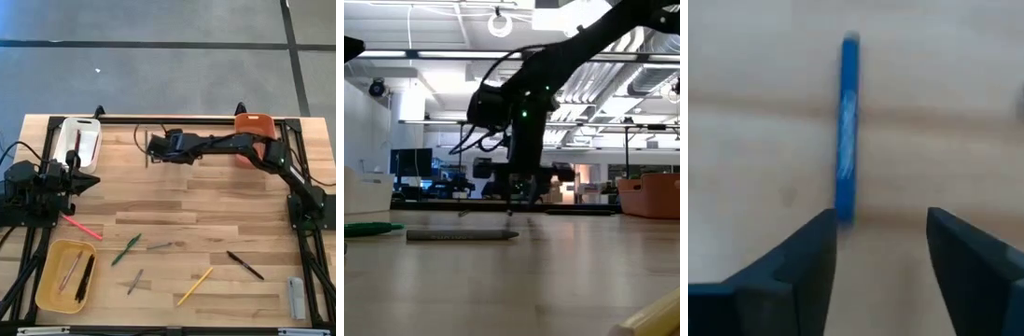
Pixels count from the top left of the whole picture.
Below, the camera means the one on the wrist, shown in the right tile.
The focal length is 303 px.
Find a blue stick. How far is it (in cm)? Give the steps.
Pixel: (847, 131)
Edges: (844, 227), (849, 34)
Apparent span = √((849 − 844)² + (227 − 34)²) = 193 px
True span ≈ 8.5 cm
Depth = focal length × true span ÷ apparent span = 303 × 8.5 ÷ 193 = 13.3 cm
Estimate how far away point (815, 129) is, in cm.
13.0
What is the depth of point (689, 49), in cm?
13.8
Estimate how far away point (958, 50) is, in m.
0.135
